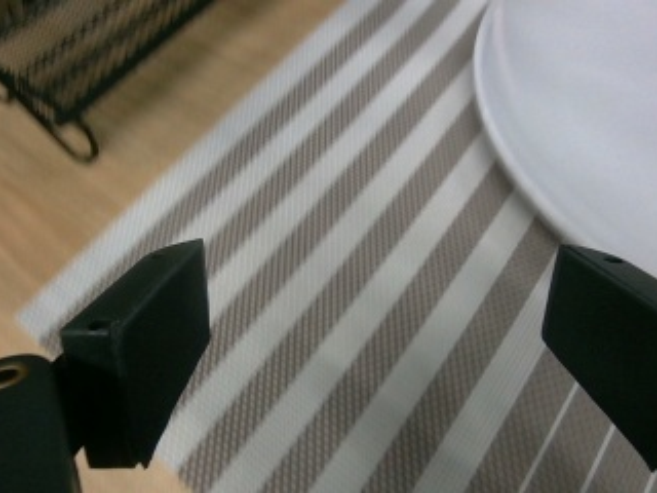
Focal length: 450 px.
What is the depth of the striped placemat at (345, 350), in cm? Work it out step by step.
Physical span ≈ 14.5 cm
Edges: (159, 453), (553, 236)
Span in pixels = √((553 − 159)² + (453 − 236)²) = 450 px
Distance from the camera = focal length × physical span ÷ span in pixels = 450 × 14.5 ÷ 450 = 14.5 cm
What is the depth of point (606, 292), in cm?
7.8
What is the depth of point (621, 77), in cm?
17.6
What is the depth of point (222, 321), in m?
0.15
